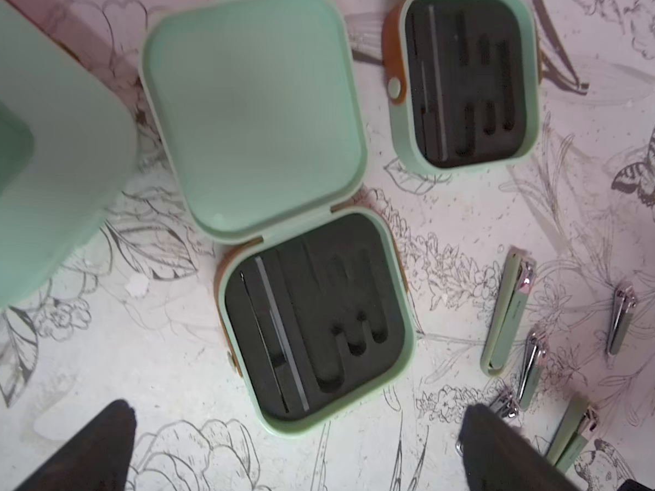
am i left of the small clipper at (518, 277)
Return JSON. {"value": true}
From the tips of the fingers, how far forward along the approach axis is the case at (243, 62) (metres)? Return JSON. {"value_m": 0.133}
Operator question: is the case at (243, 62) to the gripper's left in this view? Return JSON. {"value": true}
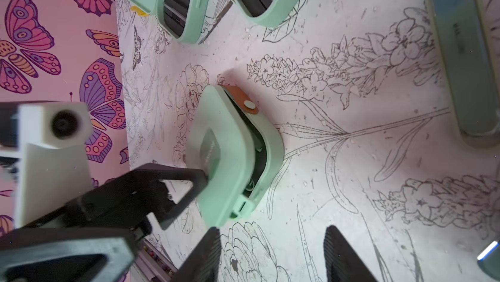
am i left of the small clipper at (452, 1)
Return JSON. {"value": true}
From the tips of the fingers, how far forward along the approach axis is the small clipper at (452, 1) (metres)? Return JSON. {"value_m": 0.042}
